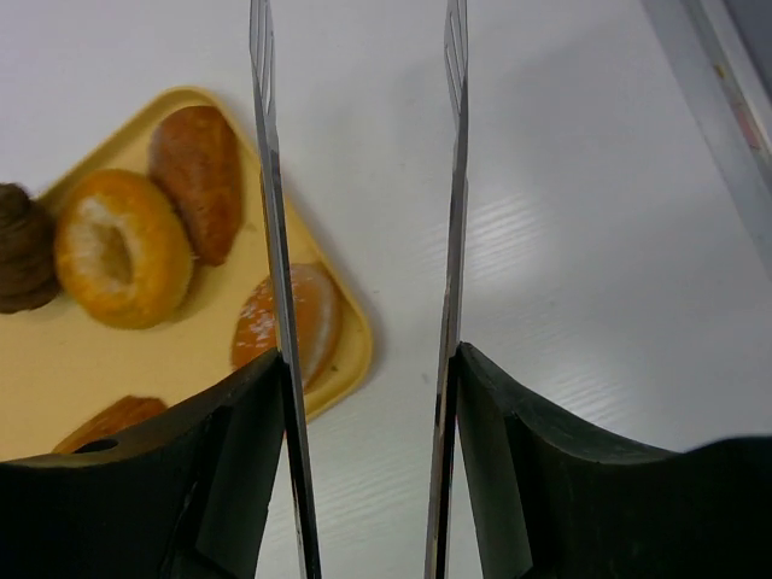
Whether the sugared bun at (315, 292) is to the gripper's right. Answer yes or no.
no

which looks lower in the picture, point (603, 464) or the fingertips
point (603, 464)

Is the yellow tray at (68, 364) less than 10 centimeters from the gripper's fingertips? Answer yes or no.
no

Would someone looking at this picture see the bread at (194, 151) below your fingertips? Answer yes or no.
no

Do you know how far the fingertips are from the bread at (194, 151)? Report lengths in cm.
20.3 centimeters

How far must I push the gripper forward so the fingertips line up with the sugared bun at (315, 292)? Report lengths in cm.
8.8 centimeters

